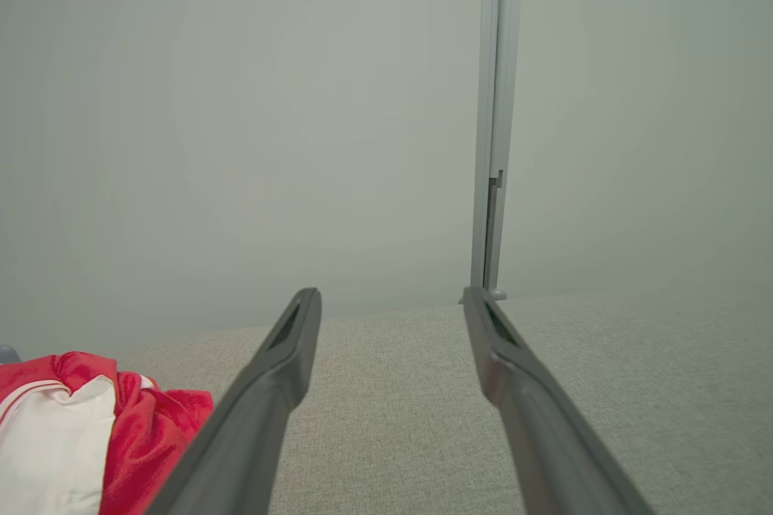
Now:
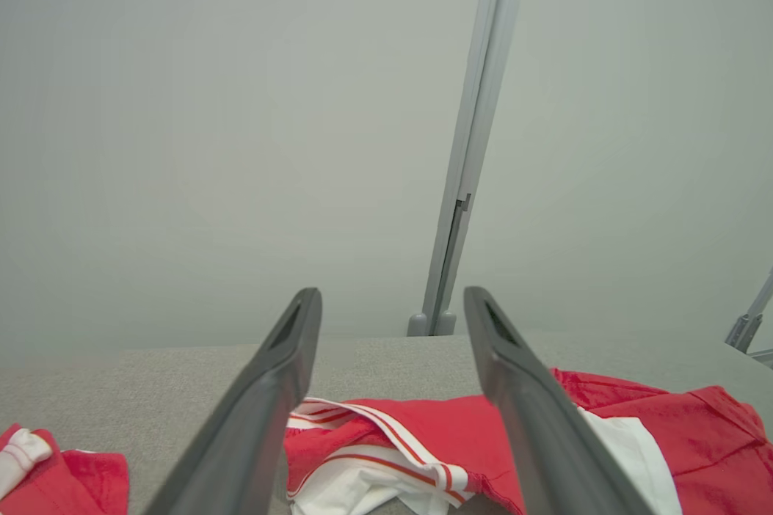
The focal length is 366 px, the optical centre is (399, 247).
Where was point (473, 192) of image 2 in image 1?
[505, 168]
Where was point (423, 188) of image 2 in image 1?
[454, 170]
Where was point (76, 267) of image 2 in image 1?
[166, 276]
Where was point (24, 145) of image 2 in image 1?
[118, 178]
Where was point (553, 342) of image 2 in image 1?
[597, 294]
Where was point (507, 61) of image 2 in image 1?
[518, 36]
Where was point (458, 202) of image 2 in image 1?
[491, 179]
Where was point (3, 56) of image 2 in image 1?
[94, 108]
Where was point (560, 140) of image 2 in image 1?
[587, 103]
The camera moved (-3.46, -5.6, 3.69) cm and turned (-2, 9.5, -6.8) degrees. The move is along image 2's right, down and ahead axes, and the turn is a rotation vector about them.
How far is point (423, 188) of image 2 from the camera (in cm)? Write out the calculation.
Match in image 1: (454, 170)
Lens distortion: small
Without the rotation = (454, 170) rotated by (2, -9.5, 6.8) degrees = (403, 161)
Disparity in y = 161 - 188 = -27 px
Pixels from centre = 161 - 247 = -86 px
Depth = (focal length · move down - pixels from centre · move ahead) / disparity = (366 · (-5.6) - (-86) · 3.69) / (-27) = (-2049.6 - (-317.34)) / (-27) = -1732.26 / (-27) = 64.2 cm
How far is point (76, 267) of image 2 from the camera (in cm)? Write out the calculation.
Match in image 1: (166, 276)
Lens distortion: too large to triangulate
Estimated depth ≈ 53.3 cm
